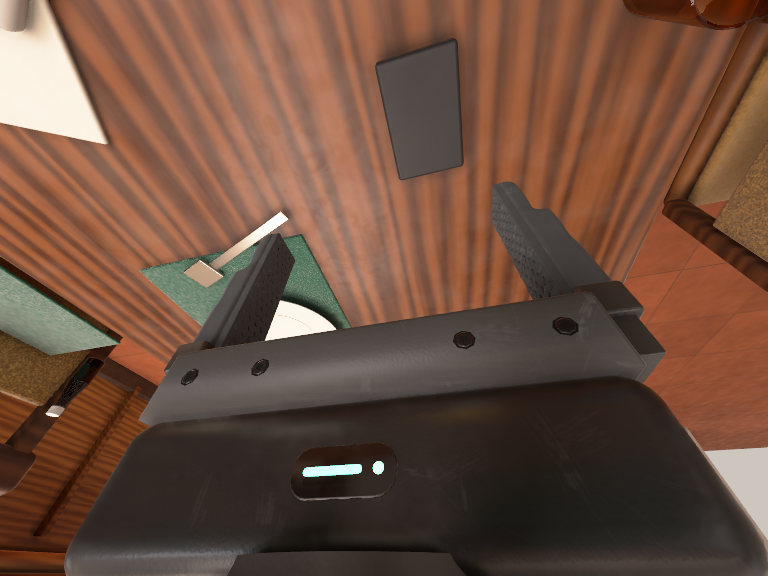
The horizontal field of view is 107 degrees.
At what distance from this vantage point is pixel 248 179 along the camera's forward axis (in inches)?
14.61

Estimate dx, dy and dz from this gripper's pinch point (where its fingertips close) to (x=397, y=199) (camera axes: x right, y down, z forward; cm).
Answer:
(1.9, -8.9, 23.9)

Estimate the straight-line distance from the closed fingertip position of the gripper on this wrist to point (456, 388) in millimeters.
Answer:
109

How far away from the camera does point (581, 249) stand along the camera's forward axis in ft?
0.30

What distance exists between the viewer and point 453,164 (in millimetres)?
339

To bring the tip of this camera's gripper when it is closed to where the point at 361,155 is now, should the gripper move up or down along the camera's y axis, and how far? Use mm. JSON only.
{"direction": "up", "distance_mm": 131}

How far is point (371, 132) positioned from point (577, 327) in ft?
1.10

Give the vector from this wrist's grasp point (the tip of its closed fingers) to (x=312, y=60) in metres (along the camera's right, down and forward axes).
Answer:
(-0.072, -0.196, 0.134)

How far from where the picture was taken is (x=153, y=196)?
38.9cm

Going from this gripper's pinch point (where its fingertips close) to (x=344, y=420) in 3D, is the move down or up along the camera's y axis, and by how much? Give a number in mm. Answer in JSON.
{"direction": "down", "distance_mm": 59}

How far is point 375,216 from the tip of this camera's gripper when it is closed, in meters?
0.27

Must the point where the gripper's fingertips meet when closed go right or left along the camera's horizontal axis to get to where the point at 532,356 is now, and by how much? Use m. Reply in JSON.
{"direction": "right", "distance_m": 0.030}

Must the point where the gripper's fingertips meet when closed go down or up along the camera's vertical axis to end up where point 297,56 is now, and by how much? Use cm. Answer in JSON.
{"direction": "up", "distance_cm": 19.8}

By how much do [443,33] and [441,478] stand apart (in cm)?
35.7

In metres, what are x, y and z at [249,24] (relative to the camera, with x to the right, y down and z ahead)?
(-0.127, -0.248, 0.266)

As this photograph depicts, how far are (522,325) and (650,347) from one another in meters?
0.03

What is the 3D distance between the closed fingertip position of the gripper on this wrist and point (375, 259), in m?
0.31

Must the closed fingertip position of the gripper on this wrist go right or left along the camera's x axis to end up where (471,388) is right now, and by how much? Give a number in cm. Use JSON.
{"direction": "right", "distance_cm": 1.8}

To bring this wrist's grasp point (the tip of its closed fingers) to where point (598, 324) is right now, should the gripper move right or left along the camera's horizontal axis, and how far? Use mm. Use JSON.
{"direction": "right", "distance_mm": 44}

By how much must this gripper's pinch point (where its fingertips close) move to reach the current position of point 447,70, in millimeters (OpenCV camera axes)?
(62, -179, 124)
